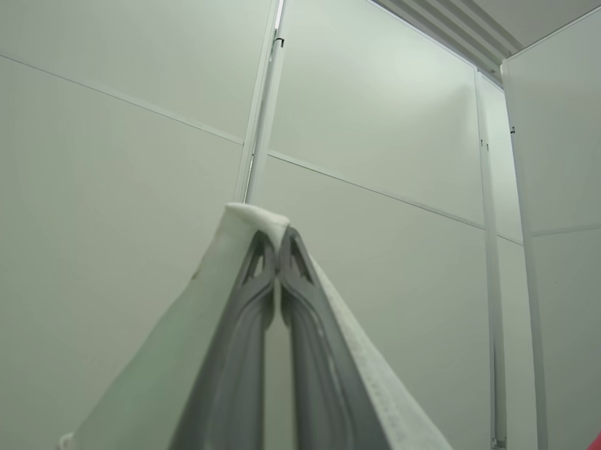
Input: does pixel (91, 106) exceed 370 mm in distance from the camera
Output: yes
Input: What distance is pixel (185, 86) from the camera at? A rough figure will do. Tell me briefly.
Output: The depth of pixel (185, 86) is 749 mm.
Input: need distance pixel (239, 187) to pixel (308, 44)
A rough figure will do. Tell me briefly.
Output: Measured in 3D, the distance from pixel (239, 187) to pixel (308, 44) is 513 mm.
